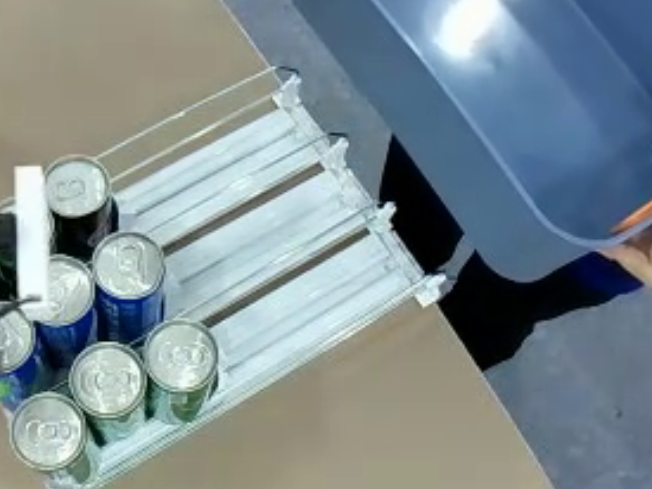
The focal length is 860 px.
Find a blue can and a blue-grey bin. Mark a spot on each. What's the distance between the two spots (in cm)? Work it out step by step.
Blue can: at (129, 259), depth ≈ 59.7 cm
Blue-grey bin: at (513, 32), depth ≈ 57.9 cm
Difference across the image ≈ 32.5 cm
Depth difference = 59.7 − 57.9 = 1.8 cm
Distance = √(difference across the image² + depth difference²) = √(32.5² + 1.8²) = 32.5 cm
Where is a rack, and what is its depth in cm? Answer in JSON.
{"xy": [288, 259], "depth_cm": 74.9}
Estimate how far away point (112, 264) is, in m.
0.596
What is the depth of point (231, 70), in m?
0.816
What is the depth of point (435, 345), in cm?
73.9
